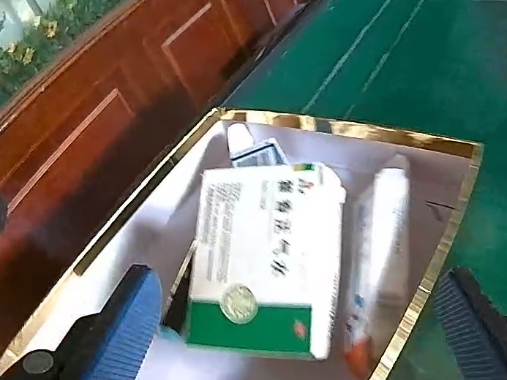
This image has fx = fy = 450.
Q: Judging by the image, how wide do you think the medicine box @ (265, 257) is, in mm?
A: 79 millimetres
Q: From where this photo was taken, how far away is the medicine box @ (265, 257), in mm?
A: 219 millimetres
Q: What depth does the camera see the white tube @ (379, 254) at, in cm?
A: 23.6 centimetres
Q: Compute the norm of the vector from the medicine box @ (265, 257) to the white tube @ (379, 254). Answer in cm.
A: 6.3 centimetres
